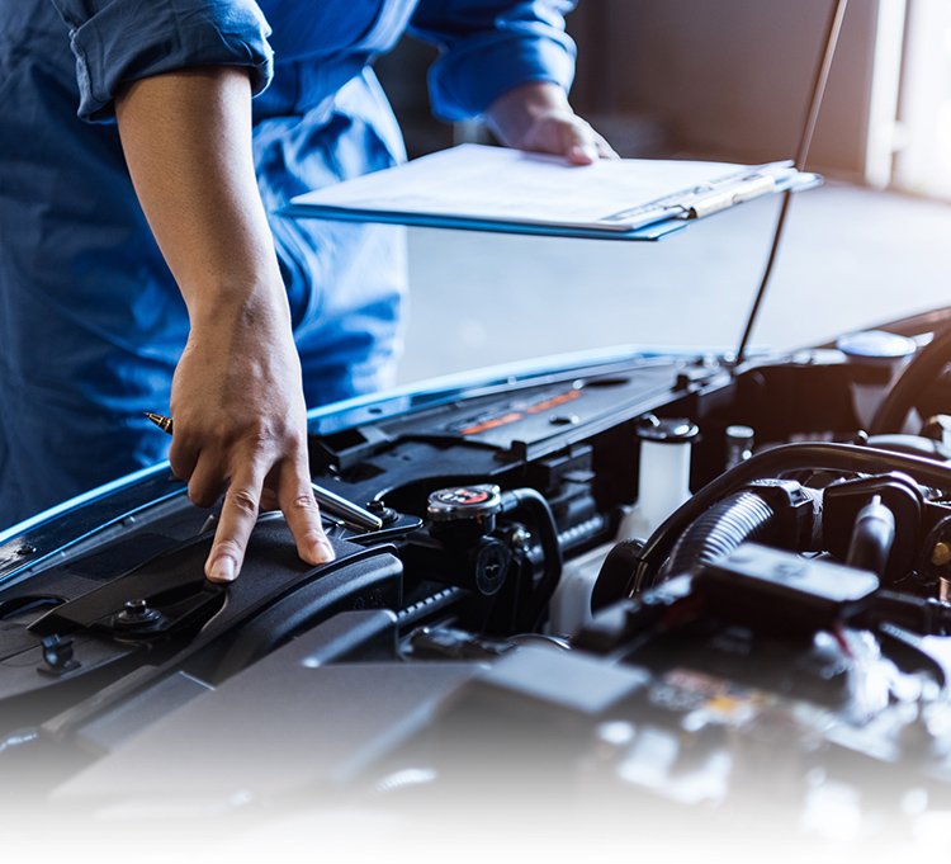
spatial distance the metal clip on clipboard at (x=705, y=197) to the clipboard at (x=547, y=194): 0.121 meters
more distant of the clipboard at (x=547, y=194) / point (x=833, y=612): The clipboard at (x=547, y=194)
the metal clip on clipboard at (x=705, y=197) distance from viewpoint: 1.036 meters
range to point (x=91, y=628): 0.854 meters
